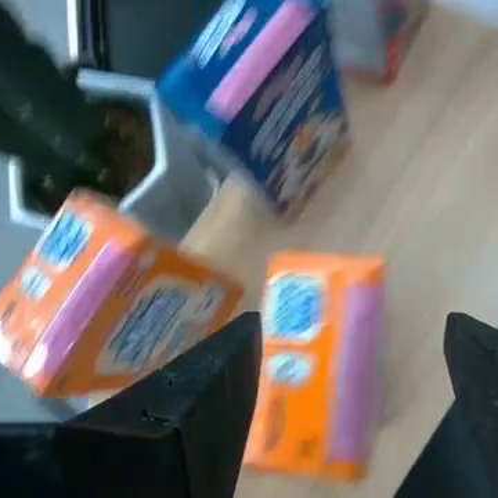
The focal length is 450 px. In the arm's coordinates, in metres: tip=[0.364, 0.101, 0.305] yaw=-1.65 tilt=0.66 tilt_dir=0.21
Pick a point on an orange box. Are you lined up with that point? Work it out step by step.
Orange box: pixel (111, 302)
Where the gripper would land if it went straight down: (391, 361)
Offset right in the picture ≈ -0.099 m
Offset up in the picture ≈ 0.018 m
Picture right, in the arm's axes = (cos(yaw), sin(yaw)) = (cos(-1.65), sin(-1.65)) = (-0.079, -0.997)
Picture up, in the arm's axes = (-sin(yaw), cos(yaw)) = (0.997, -0.079)
Move = offset right × picture right + offset up × picture up = -0.099 × (-0.079, -0.997) + 0.018 × (0.997, -0.079) = (0.026, 0.097) m
Target = tip + move = (0.364, 0.101) + (0.026, 0.097) = (0.390, 0.198) m
Distance to move = √(0.026² + 0.097²) = 0.100 m
Lined up (within 0.02 m)? 0.100 ≥ 0.02, so no
